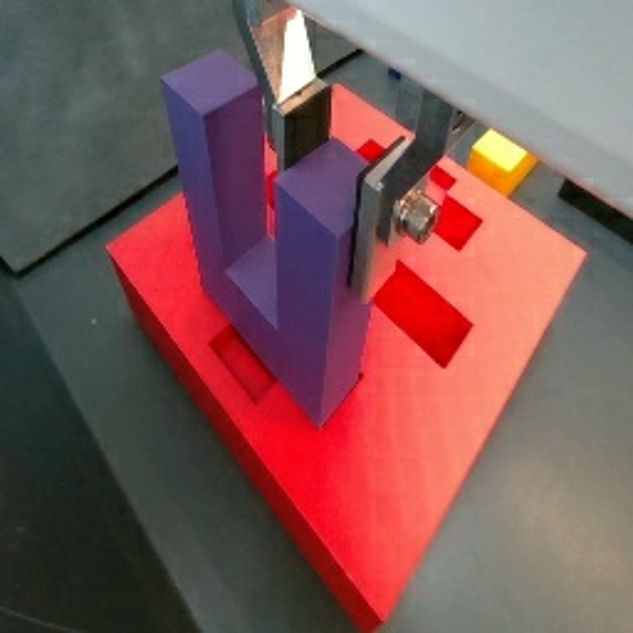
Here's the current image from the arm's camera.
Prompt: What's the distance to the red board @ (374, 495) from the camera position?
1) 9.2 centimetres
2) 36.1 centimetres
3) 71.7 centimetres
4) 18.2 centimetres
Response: 4

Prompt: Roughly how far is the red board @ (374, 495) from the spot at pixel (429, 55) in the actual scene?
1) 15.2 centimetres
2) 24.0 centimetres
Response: 1

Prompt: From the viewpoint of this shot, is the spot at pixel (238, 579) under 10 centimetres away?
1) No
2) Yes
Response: 1

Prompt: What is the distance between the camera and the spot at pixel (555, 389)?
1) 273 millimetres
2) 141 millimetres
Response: 1

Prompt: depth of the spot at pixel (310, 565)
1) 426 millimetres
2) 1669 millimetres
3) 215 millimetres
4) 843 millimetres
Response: 3

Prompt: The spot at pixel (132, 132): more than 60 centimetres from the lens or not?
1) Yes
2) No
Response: 2

